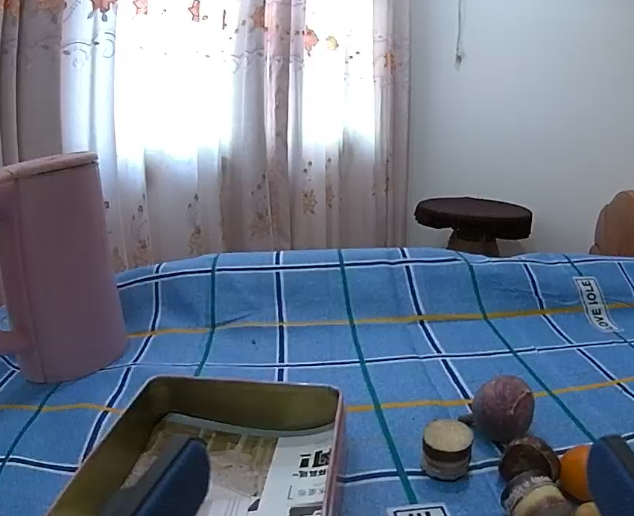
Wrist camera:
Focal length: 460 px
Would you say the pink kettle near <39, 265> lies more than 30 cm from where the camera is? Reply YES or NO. YES.
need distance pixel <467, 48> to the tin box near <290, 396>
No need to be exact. Approx. 265 cm.
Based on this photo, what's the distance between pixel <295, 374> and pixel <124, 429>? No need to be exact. Approx. 17 cm.
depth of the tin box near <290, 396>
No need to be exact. Approx. 31 cm.
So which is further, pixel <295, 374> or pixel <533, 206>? Pixel <533, 206>.
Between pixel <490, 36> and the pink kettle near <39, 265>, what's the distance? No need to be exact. Approx. 266 cm.
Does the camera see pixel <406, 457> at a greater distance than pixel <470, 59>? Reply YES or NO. NO.
